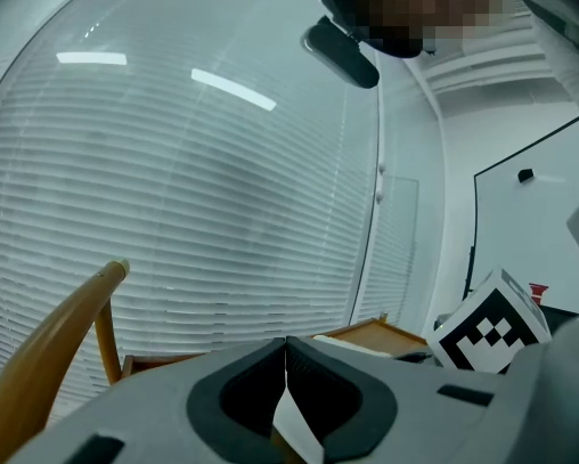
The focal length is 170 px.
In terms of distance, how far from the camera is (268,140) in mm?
356

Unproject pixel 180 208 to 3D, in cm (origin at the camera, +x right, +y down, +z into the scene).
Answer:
(-18.7, -4.6, 26.9)

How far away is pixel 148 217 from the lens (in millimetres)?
239

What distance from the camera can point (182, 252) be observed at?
0.887 ft

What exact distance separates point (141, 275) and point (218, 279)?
139 mm

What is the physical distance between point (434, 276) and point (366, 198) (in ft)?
3.672

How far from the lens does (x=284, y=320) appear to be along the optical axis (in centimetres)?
38.6

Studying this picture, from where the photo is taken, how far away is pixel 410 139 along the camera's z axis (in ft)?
2.548

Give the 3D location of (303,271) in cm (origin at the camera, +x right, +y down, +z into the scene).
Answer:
(3.6, 9.7, 41.3)

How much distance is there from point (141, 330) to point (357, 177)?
65.7 cm

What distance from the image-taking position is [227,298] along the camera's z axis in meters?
0.313

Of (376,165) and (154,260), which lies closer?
(154,260)

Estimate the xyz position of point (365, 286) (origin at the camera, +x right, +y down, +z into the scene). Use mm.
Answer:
(250, 174, 523)

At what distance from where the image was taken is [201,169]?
0.286 m

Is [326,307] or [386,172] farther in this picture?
[386,172]

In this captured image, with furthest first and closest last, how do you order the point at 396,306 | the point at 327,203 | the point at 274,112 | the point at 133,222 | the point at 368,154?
the point at 396,306 > the point at 368,154 > the point at 327,203 > the point at 274,112 > the point at 133,222

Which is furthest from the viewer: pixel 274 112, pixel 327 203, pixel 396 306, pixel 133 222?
pixel 396 306

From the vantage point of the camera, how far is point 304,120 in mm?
407

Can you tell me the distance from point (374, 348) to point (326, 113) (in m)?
0.620

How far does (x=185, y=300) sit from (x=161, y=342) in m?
0.103

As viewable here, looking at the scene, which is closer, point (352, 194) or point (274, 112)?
point (274, 112)

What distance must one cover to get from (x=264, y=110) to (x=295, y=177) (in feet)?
0.549

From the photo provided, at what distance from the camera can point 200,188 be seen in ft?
0.937
